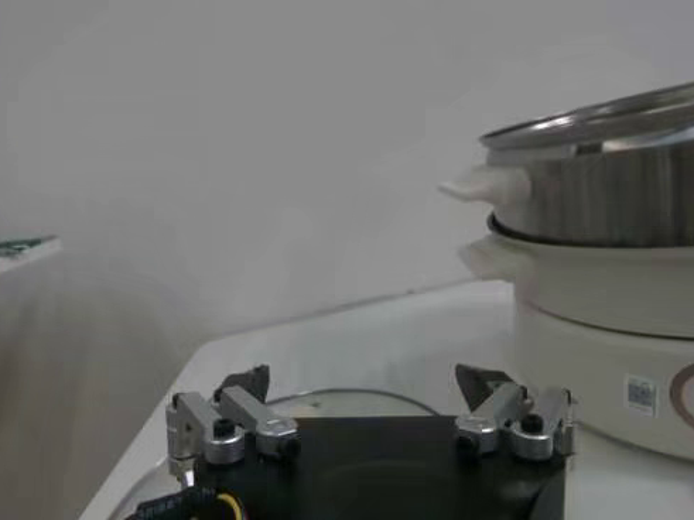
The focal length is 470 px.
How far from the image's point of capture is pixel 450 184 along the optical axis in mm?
356

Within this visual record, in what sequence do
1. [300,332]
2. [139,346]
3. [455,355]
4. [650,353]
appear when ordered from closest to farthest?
[650,353] < [455,355] < [300,332] < [139,346]

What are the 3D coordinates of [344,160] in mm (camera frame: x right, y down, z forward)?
(-5, -142, 664)

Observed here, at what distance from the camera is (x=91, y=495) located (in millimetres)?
793

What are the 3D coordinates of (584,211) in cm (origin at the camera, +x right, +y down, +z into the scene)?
(14.3, -2.9, 28.2)

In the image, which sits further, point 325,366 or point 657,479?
point 325,366

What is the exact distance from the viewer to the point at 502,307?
588 millimetres

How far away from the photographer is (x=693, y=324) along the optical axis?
260 millimetres

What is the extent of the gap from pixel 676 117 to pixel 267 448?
0.816ft

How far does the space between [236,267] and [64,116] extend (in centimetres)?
32.2

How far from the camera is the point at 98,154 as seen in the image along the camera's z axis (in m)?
0.660

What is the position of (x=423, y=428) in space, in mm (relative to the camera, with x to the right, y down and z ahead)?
(28, 61, 168)

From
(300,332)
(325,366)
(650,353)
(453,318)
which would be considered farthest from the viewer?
(300,332)

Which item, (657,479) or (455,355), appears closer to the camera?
(657,479)

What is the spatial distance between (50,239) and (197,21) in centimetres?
34.3

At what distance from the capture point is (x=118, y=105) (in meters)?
0.644

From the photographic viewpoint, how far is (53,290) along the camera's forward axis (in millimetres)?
709

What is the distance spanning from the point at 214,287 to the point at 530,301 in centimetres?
49.7

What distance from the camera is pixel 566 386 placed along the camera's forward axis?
1.102ft

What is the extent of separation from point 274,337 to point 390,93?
1.233ft

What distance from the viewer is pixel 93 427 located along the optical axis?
0.766 m

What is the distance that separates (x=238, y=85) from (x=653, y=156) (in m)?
0.535

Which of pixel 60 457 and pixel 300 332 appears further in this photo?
pixel 60 457
